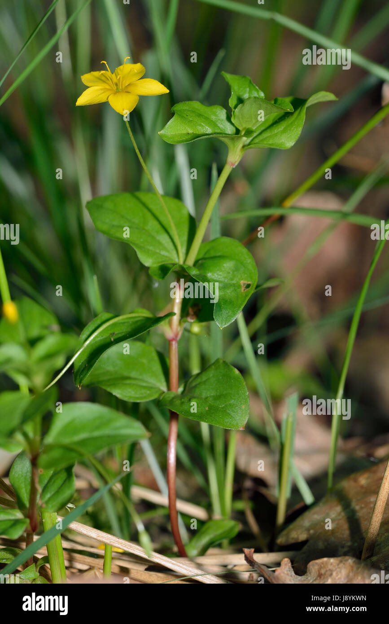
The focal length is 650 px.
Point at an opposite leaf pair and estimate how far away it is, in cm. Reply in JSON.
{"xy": [242, 118], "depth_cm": 10.4}
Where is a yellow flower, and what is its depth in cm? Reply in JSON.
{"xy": [119, 87], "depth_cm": 10.6}
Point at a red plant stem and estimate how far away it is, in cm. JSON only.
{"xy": [174, 425], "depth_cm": 11.8}
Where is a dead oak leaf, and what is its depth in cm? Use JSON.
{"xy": [316, 571], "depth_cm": 11.3}
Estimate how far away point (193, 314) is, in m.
0.117
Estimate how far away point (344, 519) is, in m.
0.125
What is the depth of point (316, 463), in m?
0.173
